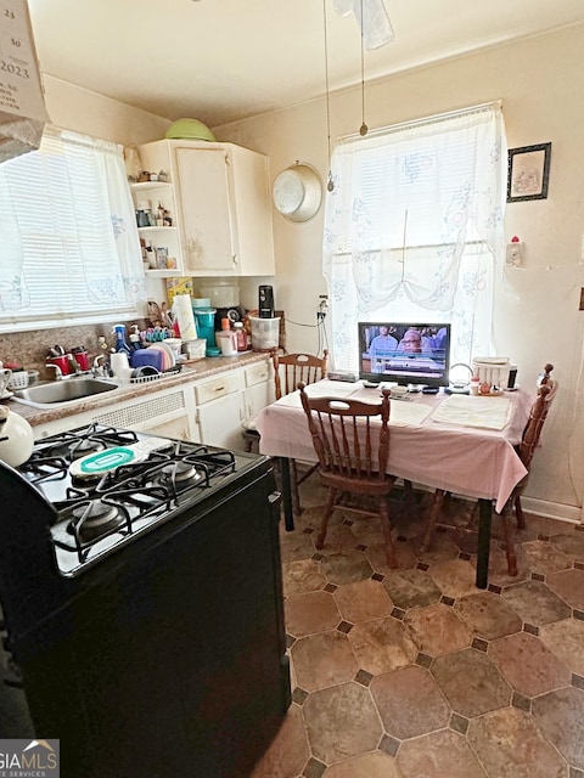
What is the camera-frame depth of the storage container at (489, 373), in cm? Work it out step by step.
Edge pixels: (472, 369), (510, 369)
Real size across the view ≈ 20.5 cm
Size in the image = 510 − 472 = 38 px
Focal length ≈ 420 px
Depth = focal length × real size ÷ size in the image = 420 × 20.5 ÷ 38 = 226.6 cm
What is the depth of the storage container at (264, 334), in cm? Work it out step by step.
Edge pixels: (264, 318), (264, 352)
Real size across the view ≈ 24.7 cm
Size in the image = 352 − 318 = 34 px
Depth = focal length × real size ÷ size in the image = 420 × 24.7 ÷ 34 = 305.1 cm
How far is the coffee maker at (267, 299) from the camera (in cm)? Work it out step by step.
Edge pixels: (266, 284), (266, 318)
Real size across the view ≈ 24.8 cm
Size in the image = 318 − 284 = 34 px
Depth = focal length × real size ÷ size in the image = 420 × 24.8 ÷ 34 = 306.4 cm
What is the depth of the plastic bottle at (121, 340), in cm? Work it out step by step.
Edge pixels: (120, 324), (122, 352)
Real size across the view ≈ 17.4 cm
Size in the image = √((122 − 120)² + (352 − 324)²) = 28 px
Depth = focal length × real size ÷ size in the image = 420 × 17.4 ÷ 28 = 261.0 cm
